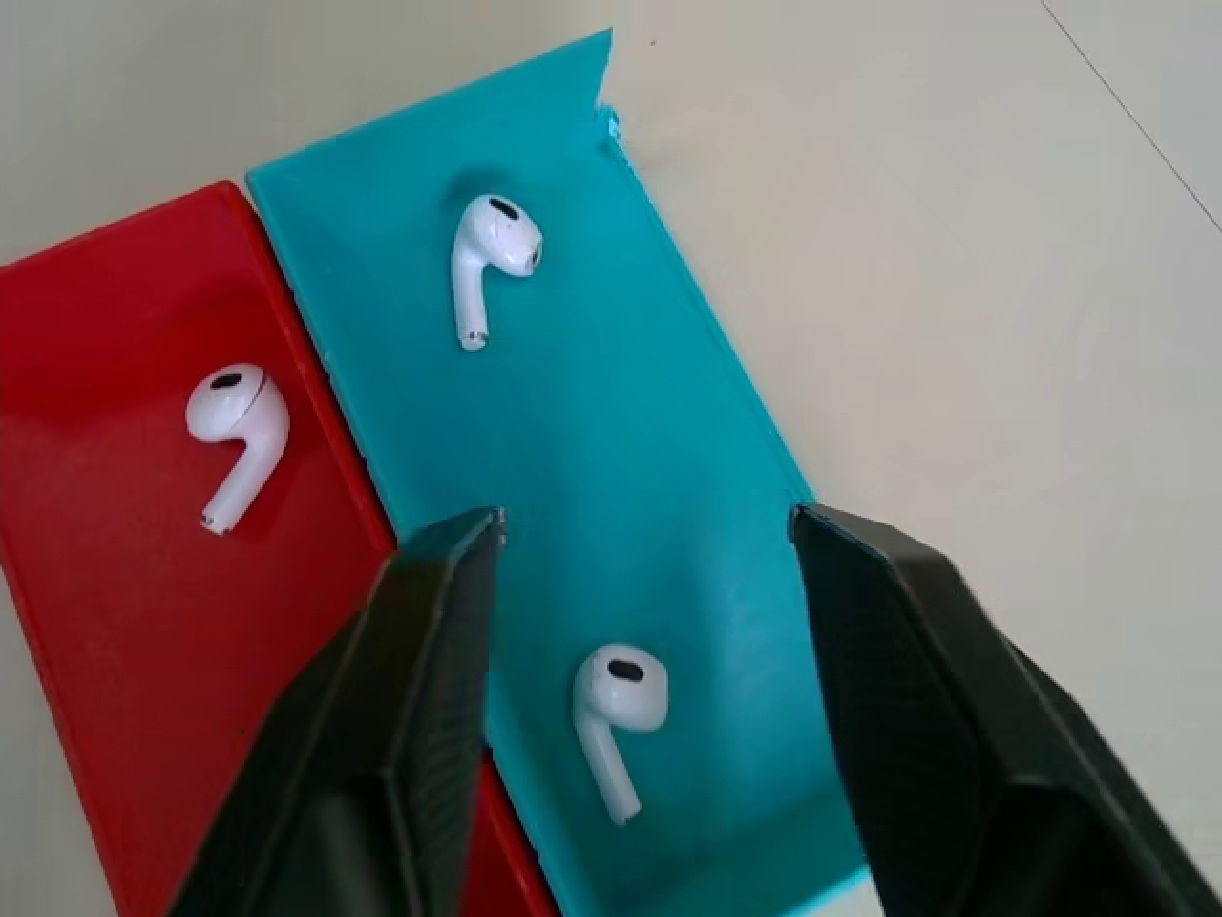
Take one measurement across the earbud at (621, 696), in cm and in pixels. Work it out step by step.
Real size ≈ 2.7 cm
Endpoints: (596, 784), (635, 648)
Apparent size = √((635 − 596)² + (784 − 648)²) = 141 px
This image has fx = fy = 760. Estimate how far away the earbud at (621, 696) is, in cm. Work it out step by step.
Depth = focal length × real size ÷ apparent size = 760 × 2.7 ÷ 141 = 14.6 cm
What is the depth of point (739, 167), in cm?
19.5
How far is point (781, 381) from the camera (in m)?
0.183
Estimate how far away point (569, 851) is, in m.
0.144
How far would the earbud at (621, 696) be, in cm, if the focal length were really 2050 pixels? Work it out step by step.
Depth = focal length × real size ÷ apparent size = 2050 × 2.7 ÷ 141 = 39.3 cm
